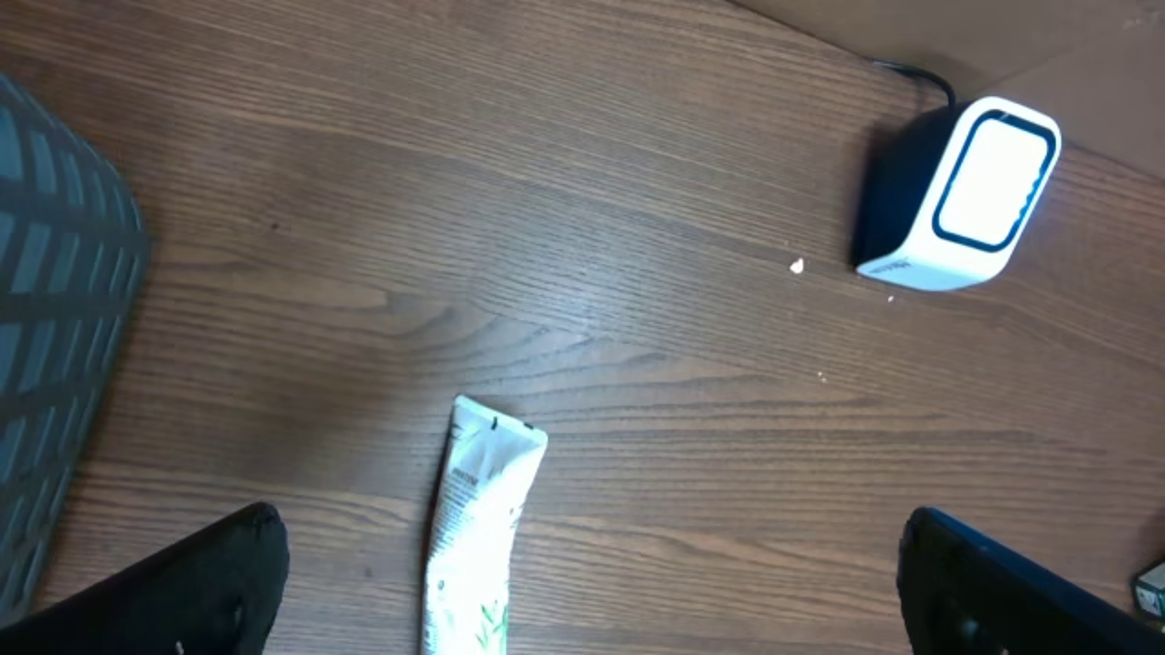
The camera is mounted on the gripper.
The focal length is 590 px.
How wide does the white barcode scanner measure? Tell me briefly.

The white barcode scanner is roughly 105 mm across.

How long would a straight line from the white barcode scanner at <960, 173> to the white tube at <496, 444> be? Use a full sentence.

In the real scene, the white barcode scanner at <960, 173> and the white tube at <496, 444> are separated by 343 mm, point to point.

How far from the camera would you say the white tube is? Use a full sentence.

The distance between the lens and the white tube is 336 mm.

